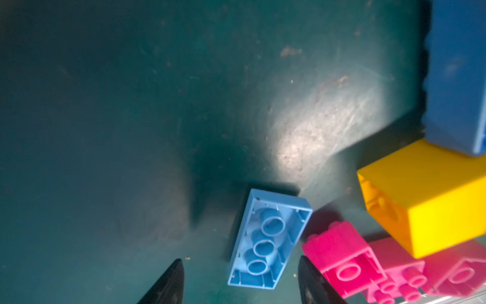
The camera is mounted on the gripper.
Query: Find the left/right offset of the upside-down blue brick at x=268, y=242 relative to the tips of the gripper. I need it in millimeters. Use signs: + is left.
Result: -18
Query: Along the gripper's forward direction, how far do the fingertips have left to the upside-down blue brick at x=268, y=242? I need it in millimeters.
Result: 10
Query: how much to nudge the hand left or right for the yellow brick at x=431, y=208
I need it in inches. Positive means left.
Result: -3.1
